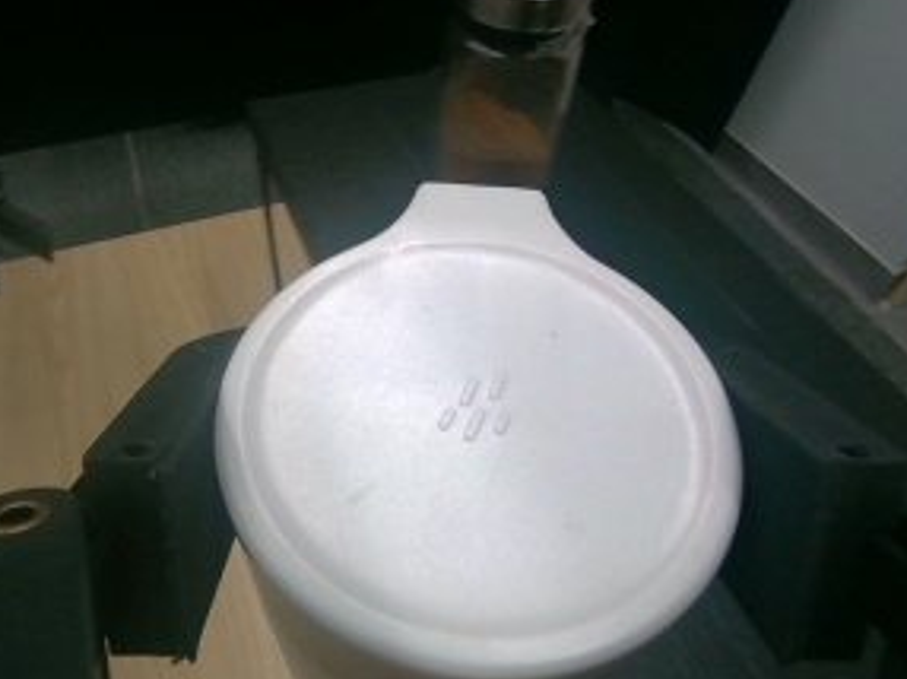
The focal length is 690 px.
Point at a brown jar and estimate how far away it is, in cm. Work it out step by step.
Location: (508, 71)
Endpoints: (453, 57), (575, 75)
Span in pixels = √((575 - 453)² + (75 - 57)²) = 123 px
Physical span ≈ 4.1 cm
Depth = focal length × physical span / span in pixels = 690 × 4.1 / 123 = 23.0 cm
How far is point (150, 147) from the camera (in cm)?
162.3
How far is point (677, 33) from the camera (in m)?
1.574
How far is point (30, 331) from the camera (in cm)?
65.3
